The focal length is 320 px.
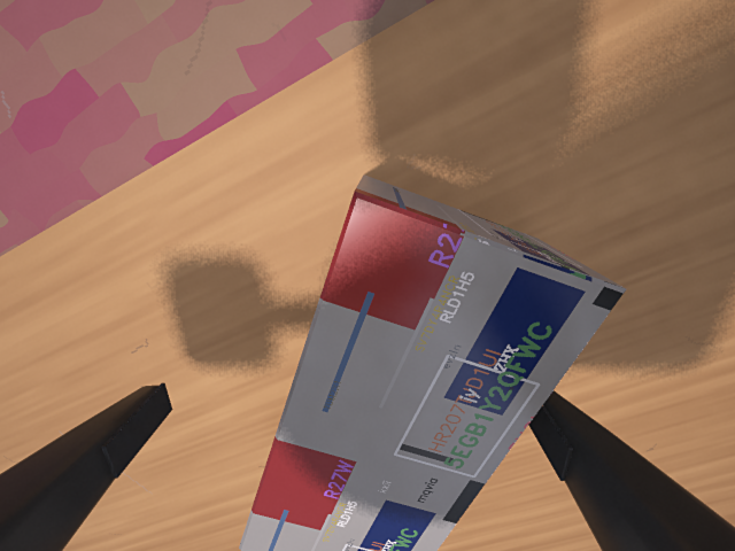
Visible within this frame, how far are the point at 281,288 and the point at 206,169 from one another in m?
0.040

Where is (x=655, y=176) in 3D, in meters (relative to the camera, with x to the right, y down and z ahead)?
(0.077, -0.027, 0.085)

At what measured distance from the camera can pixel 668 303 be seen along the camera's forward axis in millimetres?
99

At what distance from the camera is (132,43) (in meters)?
0.079

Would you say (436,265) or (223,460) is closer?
(436,265)

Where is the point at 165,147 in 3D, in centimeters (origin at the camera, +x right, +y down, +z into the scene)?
(-5.5, -3.5, 8.8)

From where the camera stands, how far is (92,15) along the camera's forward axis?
77mm

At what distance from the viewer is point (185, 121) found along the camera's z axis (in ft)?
0.280

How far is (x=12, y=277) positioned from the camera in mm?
103

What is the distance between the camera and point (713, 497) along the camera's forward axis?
13.0 cm

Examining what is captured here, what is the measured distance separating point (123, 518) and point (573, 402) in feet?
0.660

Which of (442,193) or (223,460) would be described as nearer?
(442,193)

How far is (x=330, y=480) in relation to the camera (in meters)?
0.079

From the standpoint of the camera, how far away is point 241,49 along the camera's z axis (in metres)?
0.079

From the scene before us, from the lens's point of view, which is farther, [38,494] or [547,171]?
[547,171]

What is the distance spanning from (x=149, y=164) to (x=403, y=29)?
0.076 m

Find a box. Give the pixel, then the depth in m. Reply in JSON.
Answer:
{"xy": [417, 374], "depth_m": 0.066}

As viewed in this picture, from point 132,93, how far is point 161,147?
1.4 centimetres
